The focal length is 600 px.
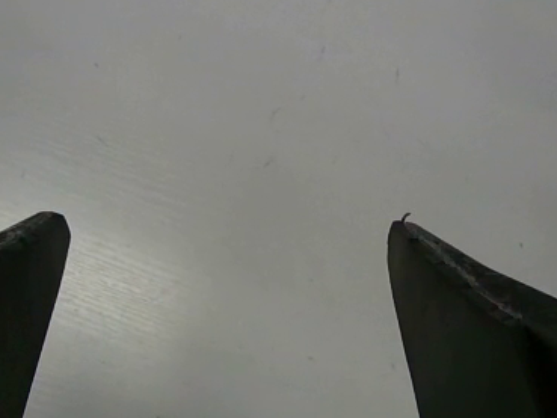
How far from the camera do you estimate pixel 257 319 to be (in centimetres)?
39.8

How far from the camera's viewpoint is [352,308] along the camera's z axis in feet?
1.368

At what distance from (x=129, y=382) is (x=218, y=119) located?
0.185 meters

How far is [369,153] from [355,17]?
116mm

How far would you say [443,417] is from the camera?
11.2cm

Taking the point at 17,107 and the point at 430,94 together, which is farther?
the point at 430,94

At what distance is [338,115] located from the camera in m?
0.448

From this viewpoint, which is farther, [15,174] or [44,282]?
[15,174]

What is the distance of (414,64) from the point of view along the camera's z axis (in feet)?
1.564

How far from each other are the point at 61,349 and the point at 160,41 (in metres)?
0.223

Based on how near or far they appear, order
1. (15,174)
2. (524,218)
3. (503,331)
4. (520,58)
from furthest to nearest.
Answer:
1. (520,58)
2. (524,218)
3. (15,174)
4. (503,331)

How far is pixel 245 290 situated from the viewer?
0.400m

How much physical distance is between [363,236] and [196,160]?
0.426ft

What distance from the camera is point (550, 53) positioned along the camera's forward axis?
51.6 cm

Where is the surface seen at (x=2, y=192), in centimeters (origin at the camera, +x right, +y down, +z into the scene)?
(-17.8, -1.1, 37.3)

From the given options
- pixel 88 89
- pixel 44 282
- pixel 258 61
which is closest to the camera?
pixel 44 282

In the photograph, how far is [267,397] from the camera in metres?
0.389

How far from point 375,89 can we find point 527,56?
0.151m

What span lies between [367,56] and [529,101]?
145 millimetres

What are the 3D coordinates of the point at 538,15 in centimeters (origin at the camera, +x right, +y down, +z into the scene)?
(23.0, -17.1, 52.3)

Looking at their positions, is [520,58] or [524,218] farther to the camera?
[520,58]

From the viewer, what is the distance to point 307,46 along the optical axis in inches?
17.92

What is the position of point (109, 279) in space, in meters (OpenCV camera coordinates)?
(-0.108, 0.045, 0.378)
